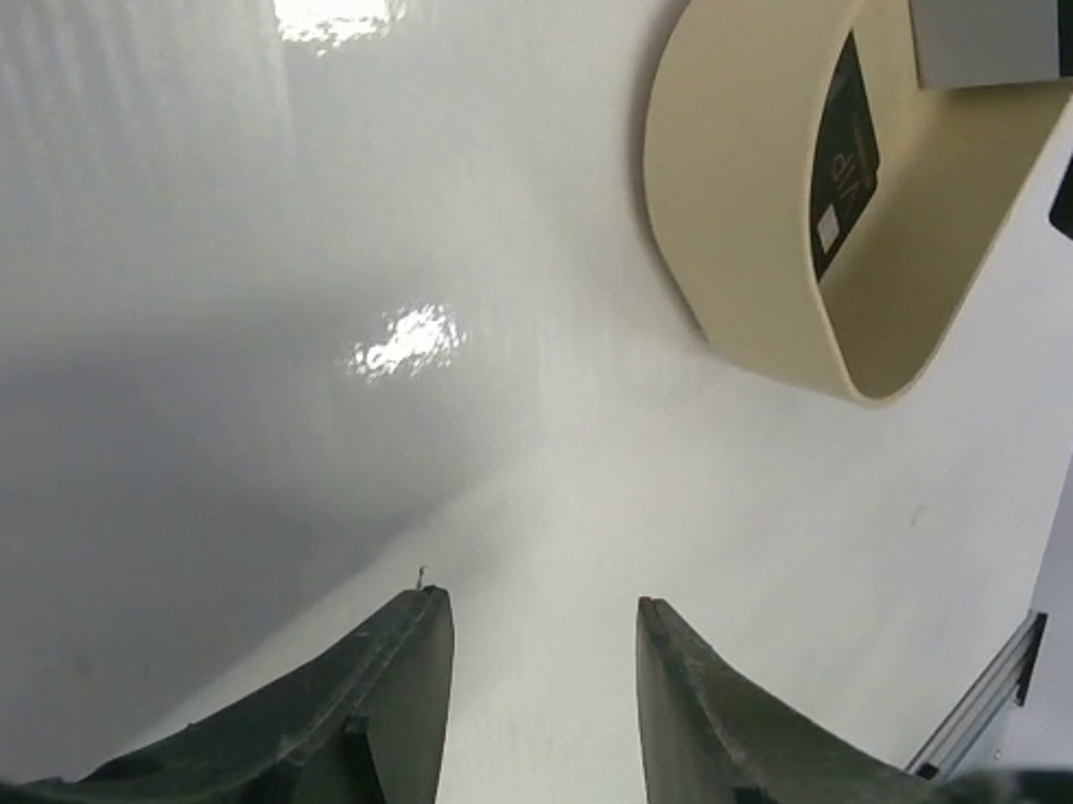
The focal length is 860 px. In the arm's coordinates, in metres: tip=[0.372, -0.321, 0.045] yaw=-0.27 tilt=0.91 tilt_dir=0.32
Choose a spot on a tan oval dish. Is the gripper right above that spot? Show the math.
Tan oval dish: pixel (735, 241)
Spot straight below the gripper: (424, 541)
Gap right in the image: about 0.063 m
Gap up in the image: about 0.054 m
Image right, in the arm's axes = (cos(yaw), sin(yaw)) = (cos(-0.27), sin(-0.27)) = (0.964, -0.267)
Image up, in the arm's axes = (-sin(yaw), cos(yaw)) = (0.267, 0.964)
Move = gap right * image right + gap up * image up = 0.063 * (0.964, -0.267) + 0.054 * (0.267, 0.964) = (0.075, 0.035) m
New position = tip + move = (0.372, -0.321) + (0.075, 0.035) = (0.447, -0.286) m
Distance to move = sqrt(0.075^2 + 0.035^2) = 0.083 m
Lined up (within 0.02 m)? 0.083 >= 0.02, so no
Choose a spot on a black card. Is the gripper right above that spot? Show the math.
Black card: pixel (844, 167)
Spot straight below the gripper: (424, 541)
Gap right in the image: about 0.144 m
Gap up in the image: about 0.064 m
Image right, in the arm's axes = (cos(yaw), sin(yaw)) = (cos(-0.27), sin(-0.27)) = (0.964, -0.267)
Image up, in the arm's axes = (-sin(yaw), cos(yaw)) = (0.267, 0.964)
Move = gap right * image right + gap up * image up = 0.144 * (0.964, -0.267) + 0.064 * (0.267, 0.964) = (0.156, 0.023) m
New position = tip + move = (0.372, -0.321) + (0.156, 0.023) = (0.528, -0.298) m
Distance to move = sqrt(0.156^2 + 0.023^2) = 0.158 m
Lined up (within 0.02 m)? 0.158 >= 0.02, so no
